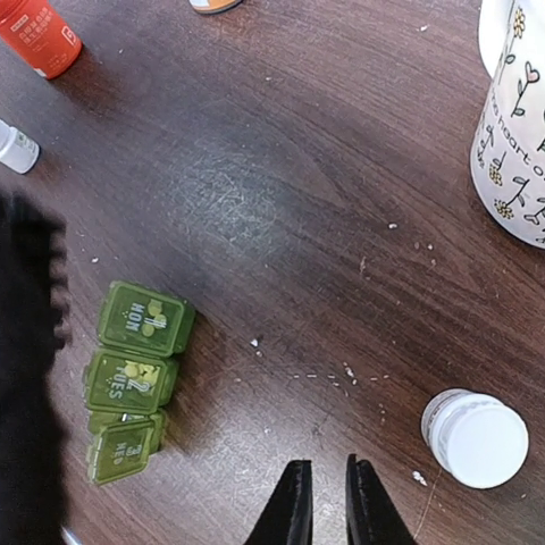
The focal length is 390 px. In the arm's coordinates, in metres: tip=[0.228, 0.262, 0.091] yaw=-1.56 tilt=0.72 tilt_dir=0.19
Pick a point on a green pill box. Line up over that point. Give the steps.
Green pill box: at (143, 320)
Where the gripper would land: (355, 435)
Offset right in the image ≈ -0.086 m
Offset up in the image ≈ 0.051 m
Image right, in the arm's axes = (cos(yaw), sin(yaw)) = (cos(-1.56), sin(-1.56)) = (0.011, -1.000)
Image up, in the arm's axes = (-sin(yaw), cos(yaw)) = (1.000, 0.011)
Move = offset right · image right + offset up · image up = -0.086 · (0.011, -1.000) + 0.051 · (1.000, 0.011) = (0.050, 0.087) m
Goal = tip + move = (0.228, 0.262) + (0.050, 0.087) = (0.278, 0.349) m
Distance to move = √(0.050² + 0.087²) = 0.100 m
Lined up already (within 0.02 m)? 0.100 ≥ 0.02, so no
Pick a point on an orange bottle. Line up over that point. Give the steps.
Orange bottle: at (33, 28)
Where the gripper would land: (355, 435)
Offset right in the image ≈ -0.253 m
Offset up in the image ≈ 0.295 m
Image right, in the arm's axes = (cos(yaw), sin(yaw)) = (cos(-1.56), sin(-1.56)) = (0.011, -1.000)
Image up, in the arm's axes = (-sin(yaw), cos(yaw)) = (1.000, 0.011)
Move = offset right · image right + offset up · image up = -0.253 · (0.011, -1.000) + 0.295 · (1.000, 0.011) = (0.292, 0.256) m
Goal = tip + move = (0.228, 0.262) + (0.292, 0.256) = (0.520, 0.518) m
Distance to move = √(0.292² + 0.256²) = 0.388 m
Lined up already (within 0.02 m)? 0.388 ≥ 0.02, so no
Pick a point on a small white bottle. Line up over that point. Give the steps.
Small white bottle: at (13, 148)
Where the gripper would land: (355, 435)
Offset right in the image ≈ -0.254 m
Offset up in the image ≈ 0.187 m
Image right, in the arm's axes = (cos(yaw), sin(yaw)) = (cos(-1.56), sin(-1.56)) = (0.011, -1.000)
Image up, in the arm's axes = (-sin(yaw), cos(yaw)) = (1.000, 0.011)
Move = offset right · image right + offset up · image up = -0.254 · (0.011, -1.000) + 0.187 · (1.000, 0.011) = (0.184, 0.256) m
Goal = tip + move = (0.228, 0.262) + (0.184, 0.256) = (0.412, 0.518) m
Distance to move = √(0.184² + 0.256²) = 0.315 m
Lined up already (within 0.02 m)? 0.315 ≥ 0.02, so no
